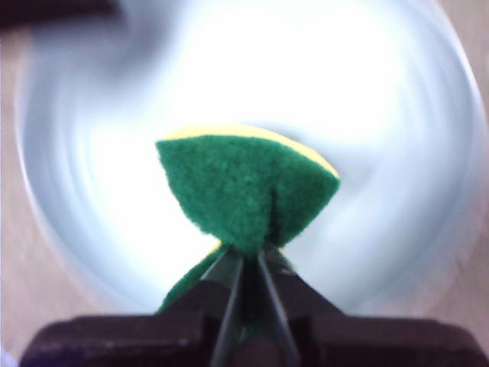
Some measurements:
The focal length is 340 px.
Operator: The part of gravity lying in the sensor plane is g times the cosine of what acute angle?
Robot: 78 degrees.
